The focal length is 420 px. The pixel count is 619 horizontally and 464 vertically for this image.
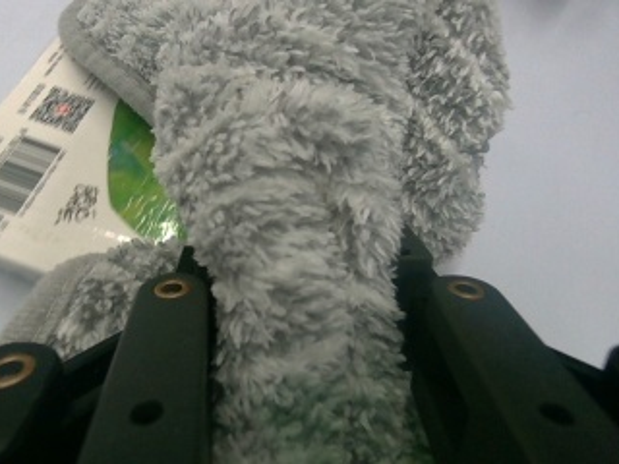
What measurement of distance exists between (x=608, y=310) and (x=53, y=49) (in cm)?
20.4

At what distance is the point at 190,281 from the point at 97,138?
71 millimetres

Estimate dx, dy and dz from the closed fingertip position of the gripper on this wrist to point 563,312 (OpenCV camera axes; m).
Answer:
(0.085, 0.025, 0.035)

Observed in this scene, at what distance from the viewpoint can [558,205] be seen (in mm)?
165

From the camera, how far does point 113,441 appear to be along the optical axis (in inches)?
1.80

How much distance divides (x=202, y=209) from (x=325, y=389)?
0.040 metres

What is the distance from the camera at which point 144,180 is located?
11.9 cm

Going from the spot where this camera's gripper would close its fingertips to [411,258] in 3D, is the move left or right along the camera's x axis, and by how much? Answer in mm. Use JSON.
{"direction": "right", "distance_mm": 20}

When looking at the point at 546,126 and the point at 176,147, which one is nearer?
the point at 176,147

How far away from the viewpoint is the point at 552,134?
0.179m

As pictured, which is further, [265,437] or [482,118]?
[482,118]

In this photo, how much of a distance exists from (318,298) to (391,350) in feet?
0.060

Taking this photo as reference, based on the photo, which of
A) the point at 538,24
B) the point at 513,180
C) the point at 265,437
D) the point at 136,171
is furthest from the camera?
the point at 538,24

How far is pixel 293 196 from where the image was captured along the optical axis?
7.8cm

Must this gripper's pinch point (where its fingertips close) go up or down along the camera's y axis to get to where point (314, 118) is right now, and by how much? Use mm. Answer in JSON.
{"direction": "up", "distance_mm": 23}

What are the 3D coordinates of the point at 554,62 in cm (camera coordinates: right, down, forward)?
(10.9, -7.6, 19.8)

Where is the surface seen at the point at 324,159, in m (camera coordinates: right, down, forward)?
(0.002, -0.014, 0.079)

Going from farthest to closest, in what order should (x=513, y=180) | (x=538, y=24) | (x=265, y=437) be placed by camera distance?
(x=538, y=24) → (x=513, y=180) → (x=265, y=437)

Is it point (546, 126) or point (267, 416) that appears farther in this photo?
point (546, 126)

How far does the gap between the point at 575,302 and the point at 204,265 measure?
0.130 m

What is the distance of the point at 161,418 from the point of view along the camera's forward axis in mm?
49

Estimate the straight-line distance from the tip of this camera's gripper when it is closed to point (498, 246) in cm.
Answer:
7.7

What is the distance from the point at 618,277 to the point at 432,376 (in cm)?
12.1

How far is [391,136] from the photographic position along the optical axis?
0.086 meters

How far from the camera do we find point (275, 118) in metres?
0.079

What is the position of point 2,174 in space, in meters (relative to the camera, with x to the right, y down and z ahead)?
(-0.087, -0.016, 0.110)

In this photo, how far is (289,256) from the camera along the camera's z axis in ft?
0.245
